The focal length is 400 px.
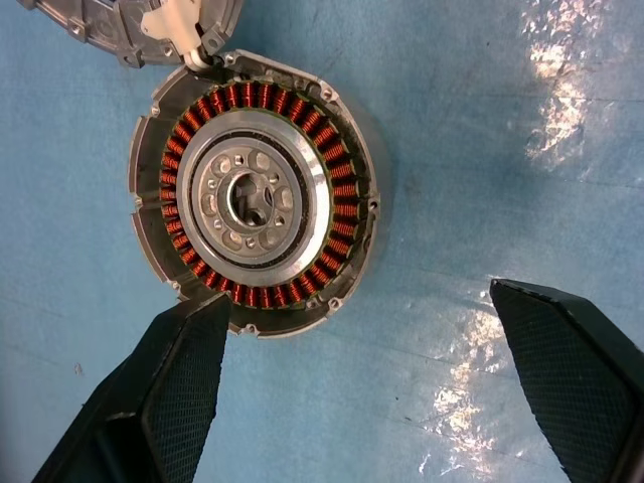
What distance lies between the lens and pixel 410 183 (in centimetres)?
14.0

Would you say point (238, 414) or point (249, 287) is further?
point (238, 414)

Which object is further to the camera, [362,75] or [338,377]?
[338,377]

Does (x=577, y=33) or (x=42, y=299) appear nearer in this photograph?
(x=577, y=33)

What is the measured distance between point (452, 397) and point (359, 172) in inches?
3.84

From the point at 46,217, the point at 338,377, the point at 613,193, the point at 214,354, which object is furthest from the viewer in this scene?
the point at 46,217

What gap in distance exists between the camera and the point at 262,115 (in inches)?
4.89

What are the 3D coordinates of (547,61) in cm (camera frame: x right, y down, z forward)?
(6.7, -5.4, 11.6)

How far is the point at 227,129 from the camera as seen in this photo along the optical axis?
12.8cm

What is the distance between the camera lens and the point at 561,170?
12.2cm

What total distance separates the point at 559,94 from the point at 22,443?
1.364 ft

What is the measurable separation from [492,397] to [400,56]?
129 millimetres

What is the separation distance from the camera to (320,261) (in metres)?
0.14

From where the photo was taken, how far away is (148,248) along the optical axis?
15.1cm

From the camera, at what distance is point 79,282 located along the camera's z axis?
22.5 cm

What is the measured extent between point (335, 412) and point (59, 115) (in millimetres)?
197

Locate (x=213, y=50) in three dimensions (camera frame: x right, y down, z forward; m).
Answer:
(-0.034, -0.061, 0.125)

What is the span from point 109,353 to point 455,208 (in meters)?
0.21

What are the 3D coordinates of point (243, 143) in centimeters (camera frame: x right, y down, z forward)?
(-2.5, -3.2, 12.6)

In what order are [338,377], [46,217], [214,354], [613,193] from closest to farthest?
[214,354]
[613,193]
[338,377]
[46,217]

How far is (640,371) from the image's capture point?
0.06m

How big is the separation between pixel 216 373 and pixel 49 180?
179 mm

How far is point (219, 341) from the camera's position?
9.7 centimetres
